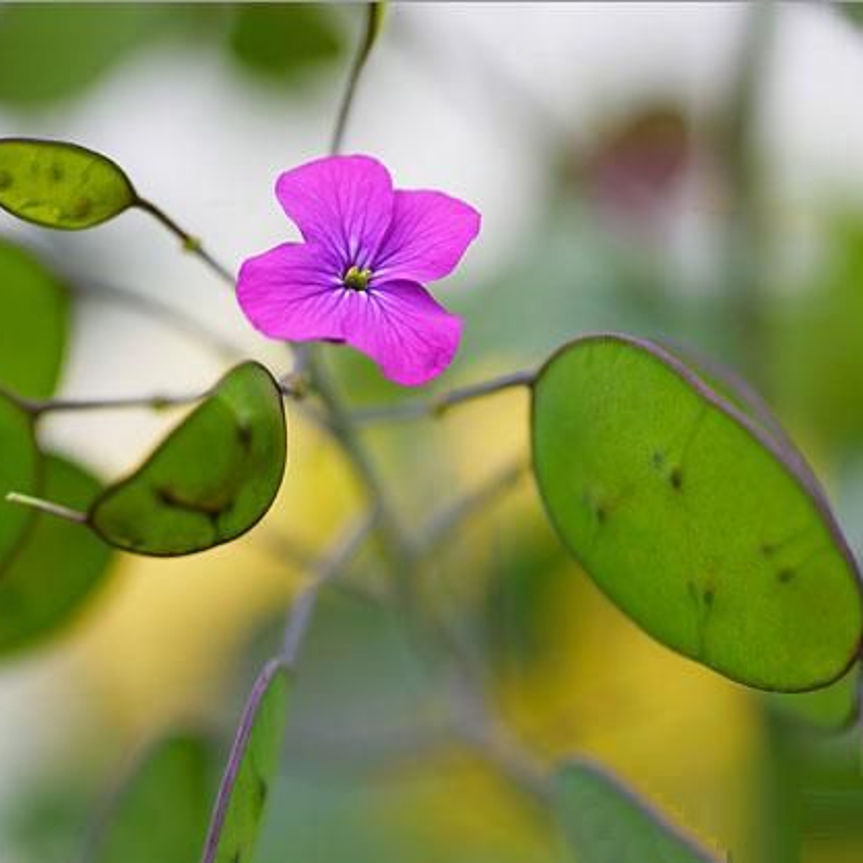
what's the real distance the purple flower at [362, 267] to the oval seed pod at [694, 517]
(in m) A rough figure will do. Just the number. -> 0.04
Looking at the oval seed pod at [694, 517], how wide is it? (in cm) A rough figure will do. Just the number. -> 2
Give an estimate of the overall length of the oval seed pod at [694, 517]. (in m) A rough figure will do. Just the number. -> 0.04
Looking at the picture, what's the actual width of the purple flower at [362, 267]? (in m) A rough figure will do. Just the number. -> 0.02
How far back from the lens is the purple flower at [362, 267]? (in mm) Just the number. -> 259
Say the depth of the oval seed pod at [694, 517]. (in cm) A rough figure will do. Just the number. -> 25
